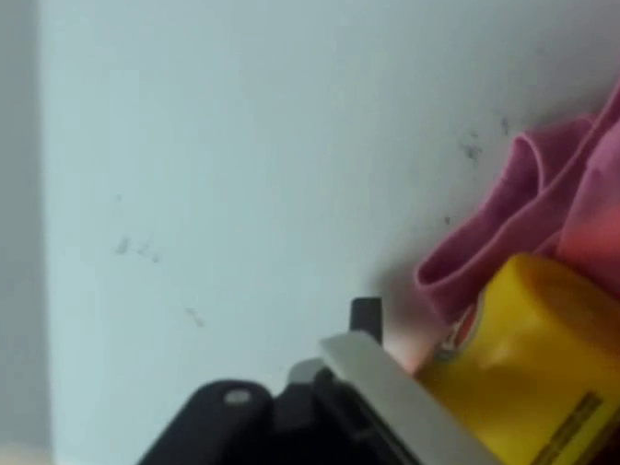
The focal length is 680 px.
Judging by eye, the yellow container at <549, 360> is 12.6 cm from the camera.
The camera sees the spot at <90, 369> at a depth of 17.4 cm.
The distance from the camera to the spot at <512, 50> is 13.7 cm.
